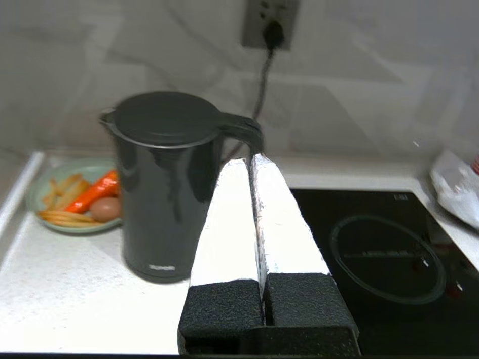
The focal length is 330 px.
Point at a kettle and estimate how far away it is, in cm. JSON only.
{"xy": [170, 130], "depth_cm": 36.6}
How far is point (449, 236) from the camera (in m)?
0.623
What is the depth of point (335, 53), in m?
0.585
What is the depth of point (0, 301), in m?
0.439
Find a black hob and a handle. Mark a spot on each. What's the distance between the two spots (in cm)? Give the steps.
Black hob: pixel (429, 310), depth ≈ 48.8 cm
Handle: pixel (240, 127), depth ≈ 39.1 cm
Gap across the image ≈ 38.6 cm
Depth gap = 48.8 − 39.1 = 9.7 cm
Straight-line distance = √(gap across the image² + depth gap²) = √(38.6² + 9.7²) = 39.8 cm
